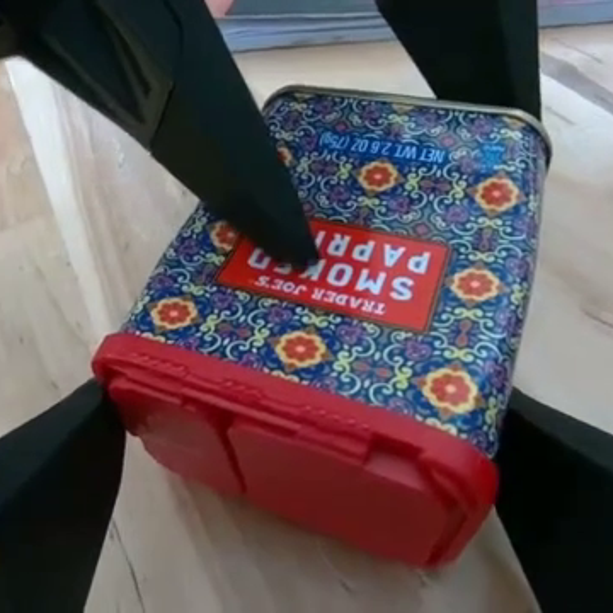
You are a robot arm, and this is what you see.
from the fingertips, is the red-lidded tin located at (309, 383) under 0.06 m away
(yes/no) Yes.
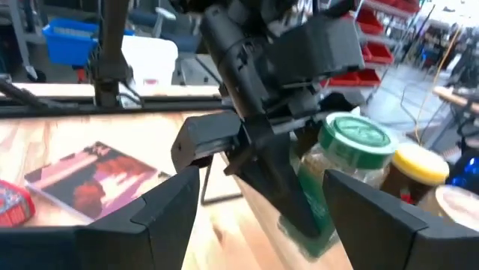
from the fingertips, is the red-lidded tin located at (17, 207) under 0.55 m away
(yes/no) Yes.
